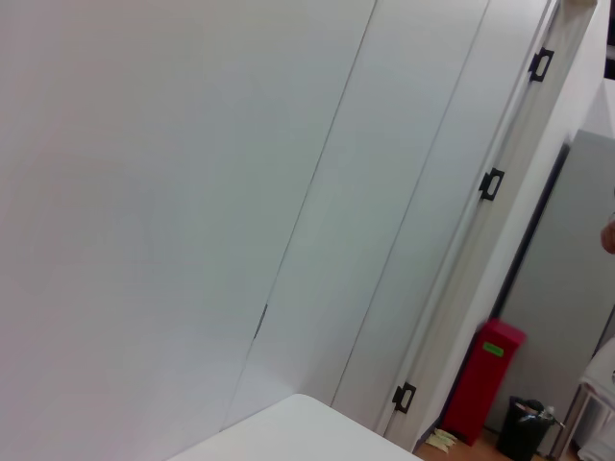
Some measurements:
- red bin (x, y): (484, 380)
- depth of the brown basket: not in view
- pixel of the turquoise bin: not in view
